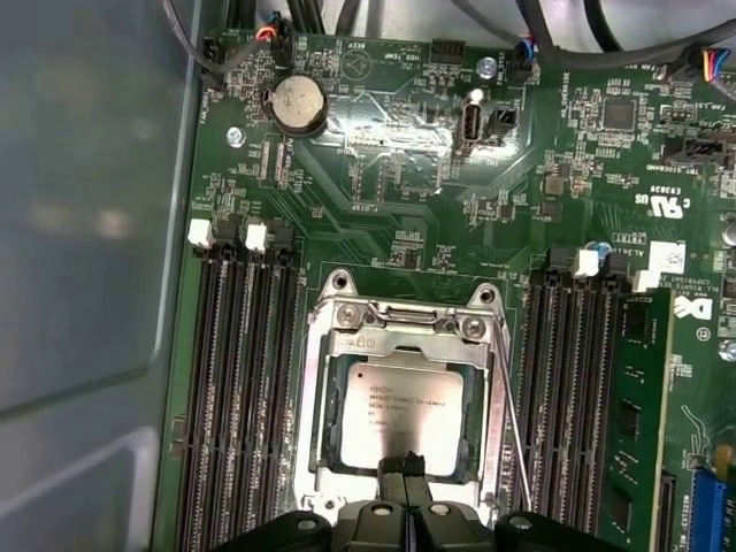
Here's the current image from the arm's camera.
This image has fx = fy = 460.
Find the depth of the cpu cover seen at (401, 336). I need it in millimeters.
Looks like 166 mm.
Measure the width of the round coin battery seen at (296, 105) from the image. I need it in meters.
I'd say 0.022 m.
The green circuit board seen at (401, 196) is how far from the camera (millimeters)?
Somewhere near 174 mm.
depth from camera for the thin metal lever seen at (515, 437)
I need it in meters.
Depth: 0.168 m.
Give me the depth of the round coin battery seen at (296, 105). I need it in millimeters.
Roughly 170 mm.
